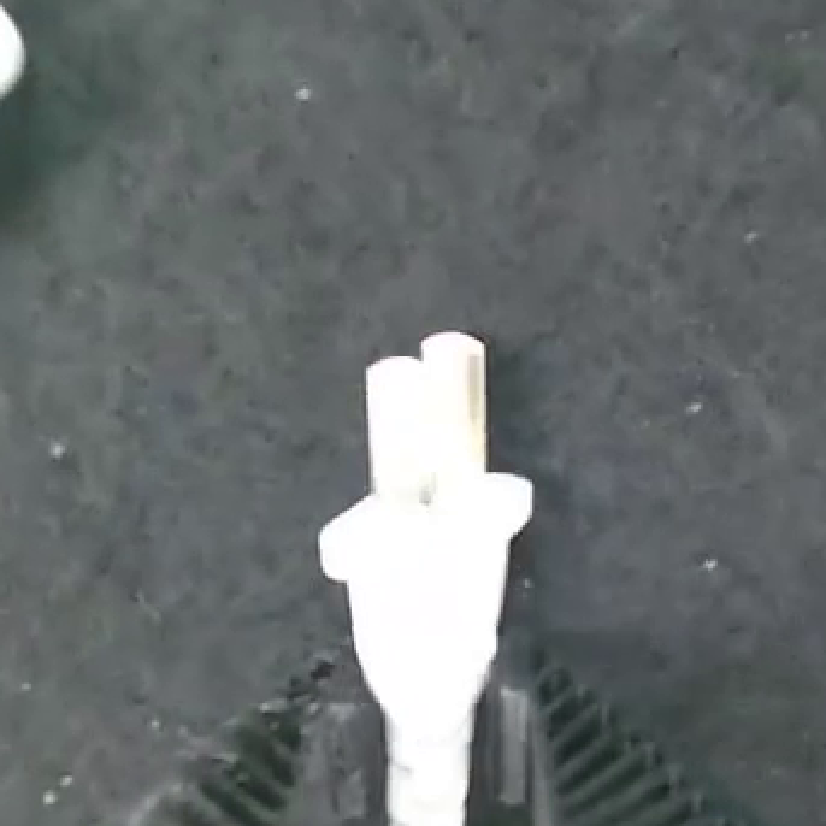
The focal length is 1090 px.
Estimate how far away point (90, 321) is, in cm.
10.5
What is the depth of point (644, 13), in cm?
10.0
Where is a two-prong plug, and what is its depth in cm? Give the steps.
Location: (425, 571)
Opposite edges: (323, 570), (500, 609)
Apparent size = sqrt((500 - 323)^2 + (609 - 570)^2) = 181 px
Actual size ≈ 1.8 cm
Distance = focal length * actual size / apparent size = 1090 * 1.8 / 181 = 10.8 cm
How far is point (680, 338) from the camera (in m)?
0.110
